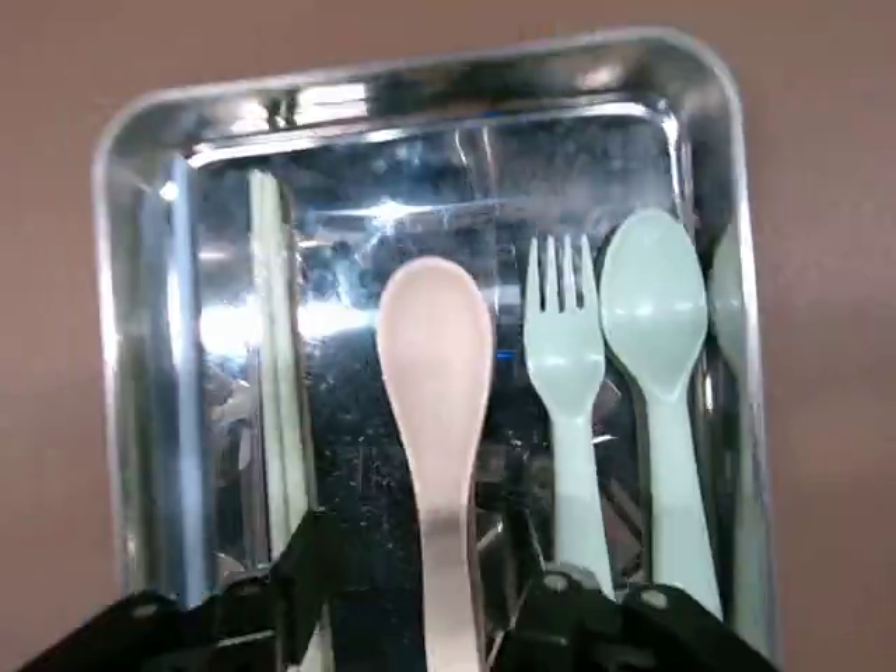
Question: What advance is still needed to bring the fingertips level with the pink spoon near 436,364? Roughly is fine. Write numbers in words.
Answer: two centimetres

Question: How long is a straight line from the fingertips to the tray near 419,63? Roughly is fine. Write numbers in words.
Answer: fourteen centimetres

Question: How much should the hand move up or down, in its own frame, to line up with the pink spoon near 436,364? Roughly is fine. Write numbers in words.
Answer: four centimetres up

